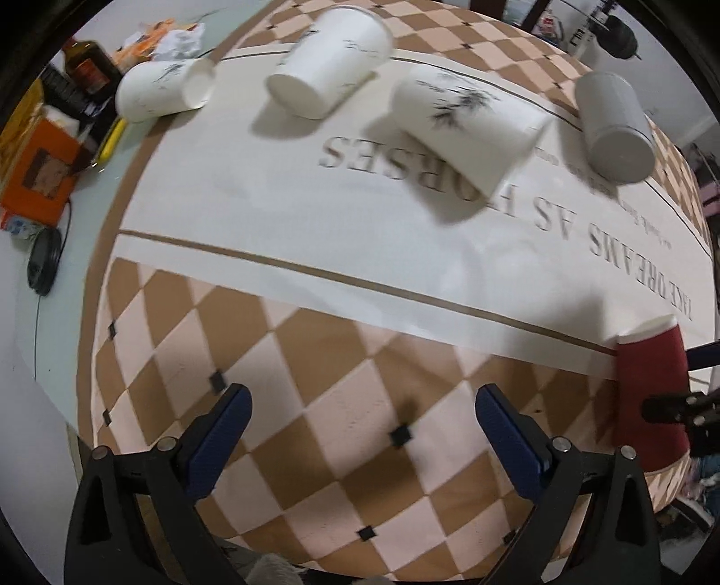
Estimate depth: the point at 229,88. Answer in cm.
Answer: 17.8cm.
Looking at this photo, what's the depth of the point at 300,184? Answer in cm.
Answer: 16.5cm.
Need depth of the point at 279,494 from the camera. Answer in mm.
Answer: 143mm.
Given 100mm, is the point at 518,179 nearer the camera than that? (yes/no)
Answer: No.
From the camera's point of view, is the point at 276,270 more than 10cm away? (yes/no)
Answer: Yes.
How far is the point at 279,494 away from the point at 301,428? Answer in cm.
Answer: 5.4cm.
